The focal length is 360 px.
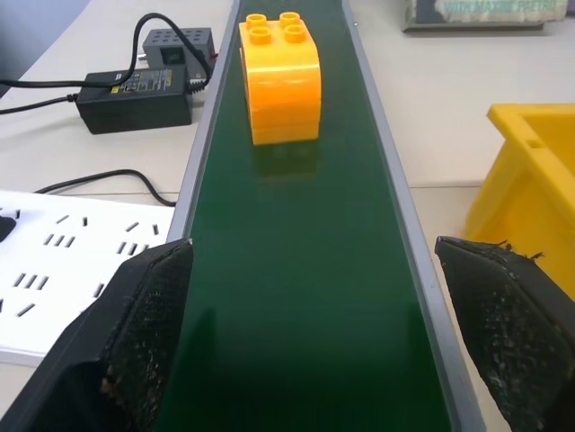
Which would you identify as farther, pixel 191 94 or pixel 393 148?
pixel 191 94

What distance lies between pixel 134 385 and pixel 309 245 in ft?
0.271

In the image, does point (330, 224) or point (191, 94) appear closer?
point (330, 224)

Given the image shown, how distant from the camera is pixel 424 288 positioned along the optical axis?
0.123 meters

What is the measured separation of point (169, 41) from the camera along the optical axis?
14.38 inches

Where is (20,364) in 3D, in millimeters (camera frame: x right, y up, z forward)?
(-132, -73, 173)

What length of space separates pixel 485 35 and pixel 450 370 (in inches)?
19.14

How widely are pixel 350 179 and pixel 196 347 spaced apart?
96 mm

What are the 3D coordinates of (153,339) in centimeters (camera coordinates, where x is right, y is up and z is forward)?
(-2.7, -2.4, 7.0)

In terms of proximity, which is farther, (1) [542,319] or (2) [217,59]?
(2) [217,59]

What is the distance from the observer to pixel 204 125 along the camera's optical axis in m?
0.192

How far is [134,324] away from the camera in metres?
0.063

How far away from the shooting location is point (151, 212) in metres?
0.216

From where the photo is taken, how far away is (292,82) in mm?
159

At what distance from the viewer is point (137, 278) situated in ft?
0.232

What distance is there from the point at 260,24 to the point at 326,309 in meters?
0.140

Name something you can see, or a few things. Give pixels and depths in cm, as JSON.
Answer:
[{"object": "block", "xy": [279, 79], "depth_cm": 15.8}]

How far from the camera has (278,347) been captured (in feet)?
0.352
